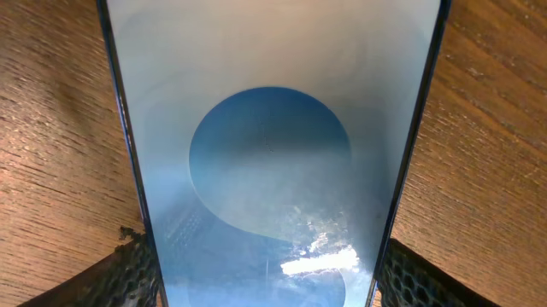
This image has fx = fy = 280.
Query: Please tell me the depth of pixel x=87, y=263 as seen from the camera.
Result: 103 millimeters
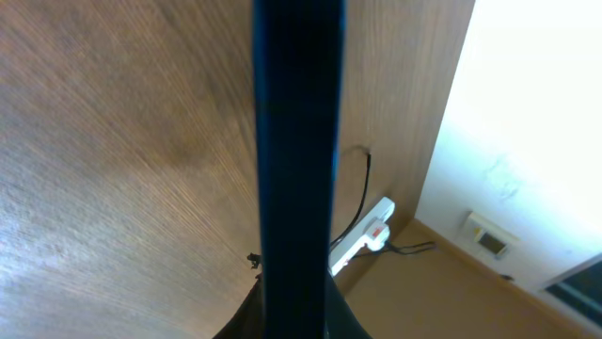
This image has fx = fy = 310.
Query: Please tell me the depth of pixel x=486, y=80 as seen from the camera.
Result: 519 millimeters
